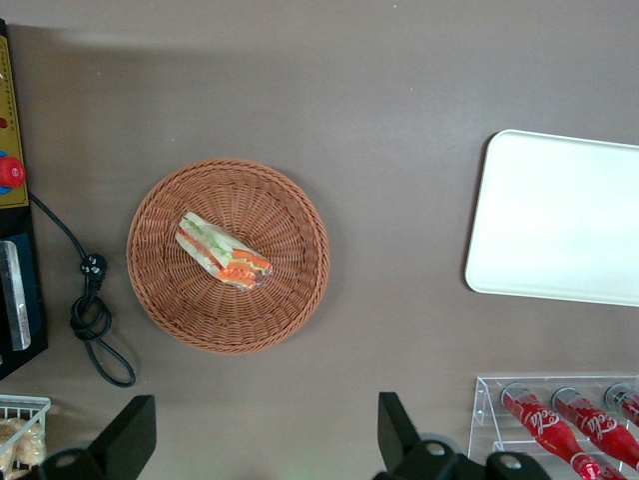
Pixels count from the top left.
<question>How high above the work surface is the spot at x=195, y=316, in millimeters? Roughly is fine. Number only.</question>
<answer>27</answer>
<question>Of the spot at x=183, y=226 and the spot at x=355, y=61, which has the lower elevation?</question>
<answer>spot at x=355, y=61</answer>
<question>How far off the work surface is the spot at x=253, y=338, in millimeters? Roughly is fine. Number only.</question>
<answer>43</answer>
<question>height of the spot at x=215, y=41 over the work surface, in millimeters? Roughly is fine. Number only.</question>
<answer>0</answer>
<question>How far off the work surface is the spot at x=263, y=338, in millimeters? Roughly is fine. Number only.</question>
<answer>46</answer>
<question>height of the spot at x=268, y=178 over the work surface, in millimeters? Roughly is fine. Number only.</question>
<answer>47</answer>
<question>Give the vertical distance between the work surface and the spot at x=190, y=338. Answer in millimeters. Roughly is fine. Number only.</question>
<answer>54</answer>
